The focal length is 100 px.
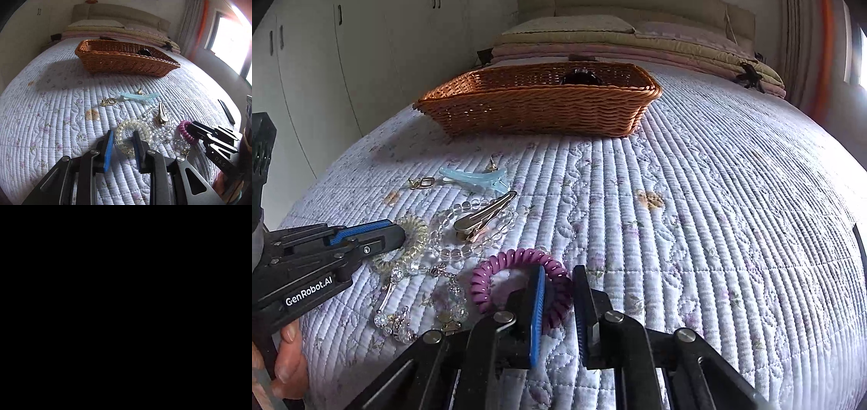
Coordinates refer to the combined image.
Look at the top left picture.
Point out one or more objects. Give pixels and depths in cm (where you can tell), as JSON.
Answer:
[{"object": "wicker basket", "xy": [126, 63], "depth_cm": 20.2}, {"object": "quilted bed", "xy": [55, 126], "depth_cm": 11.0}, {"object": "clear spiral hair tie", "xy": [134, 134]}]

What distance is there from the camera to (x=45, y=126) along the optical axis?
10.5 centimetres

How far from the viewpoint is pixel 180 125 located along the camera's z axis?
0.152 metres

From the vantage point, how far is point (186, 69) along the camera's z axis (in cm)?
49.2

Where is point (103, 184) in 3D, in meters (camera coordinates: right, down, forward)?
(-0.021, 0.082, 0.078)

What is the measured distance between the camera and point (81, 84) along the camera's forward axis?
0.182m

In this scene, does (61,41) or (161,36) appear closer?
(61,41)

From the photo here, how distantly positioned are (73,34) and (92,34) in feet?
0.720

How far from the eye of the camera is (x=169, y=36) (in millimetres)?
1627

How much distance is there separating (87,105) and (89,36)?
43.63 inches

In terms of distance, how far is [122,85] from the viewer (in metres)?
0.205

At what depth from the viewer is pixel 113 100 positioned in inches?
6.51

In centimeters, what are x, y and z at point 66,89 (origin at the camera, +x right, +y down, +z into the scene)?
(-11.2, -3.5, 16.3)

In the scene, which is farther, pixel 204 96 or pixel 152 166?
pixel 204 96

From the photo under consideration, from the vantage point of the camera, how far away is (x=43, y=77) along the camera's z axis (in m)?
0.181

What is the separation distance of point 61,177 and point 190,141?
0.176 m

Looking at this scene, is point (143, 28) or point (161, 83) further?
point (143, 28)

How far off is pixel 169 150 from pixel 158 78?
215 millimetres
